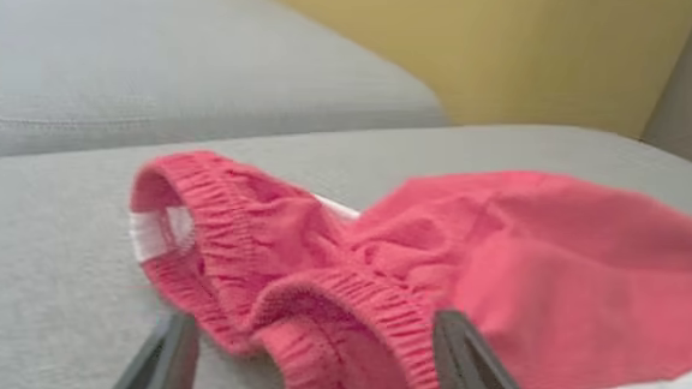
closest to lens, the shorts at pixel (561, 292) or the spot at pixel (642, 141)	the shorts at pixel (561, 292)
